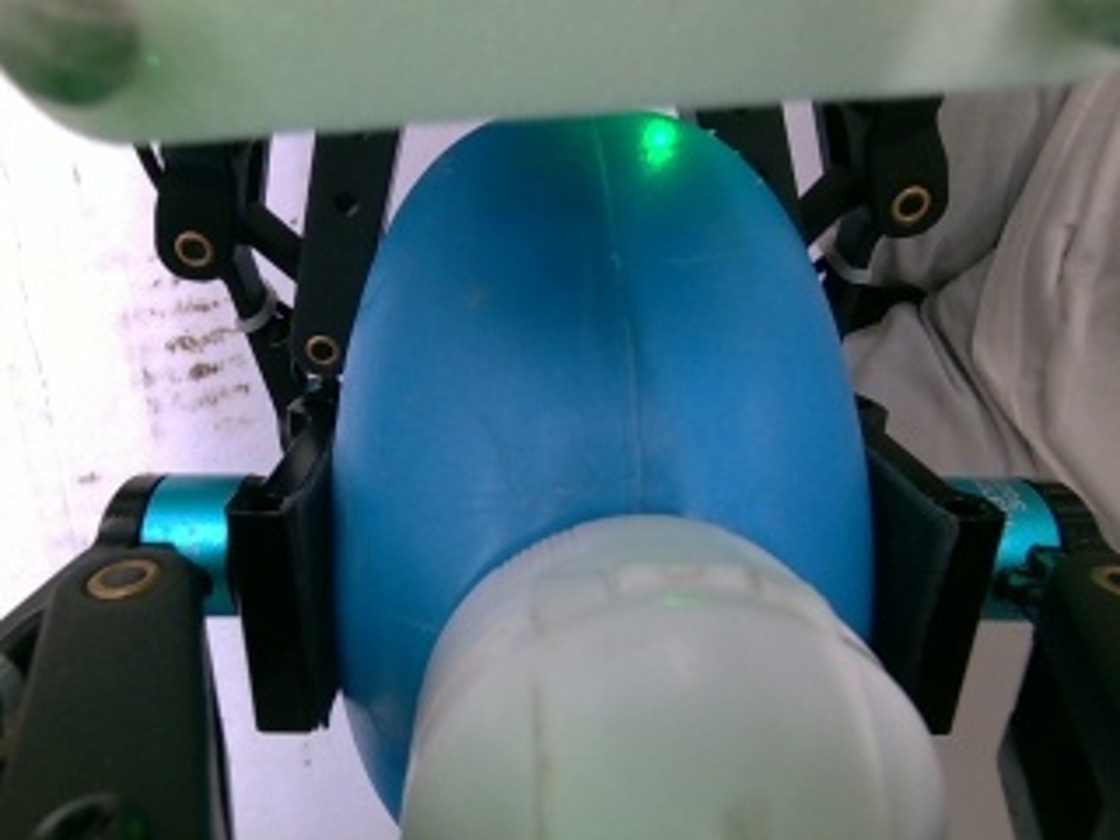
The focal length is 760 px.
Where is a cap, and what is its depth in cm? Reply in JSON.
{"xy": [663, 698], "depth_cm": 5.0}
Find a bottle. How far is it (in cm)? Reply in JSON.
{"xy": [593, 383], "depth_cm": 7.4}
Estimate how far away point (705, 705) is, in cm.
5.0
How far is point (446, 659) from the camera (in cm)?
6.0
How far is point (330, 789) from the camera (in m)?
0.30
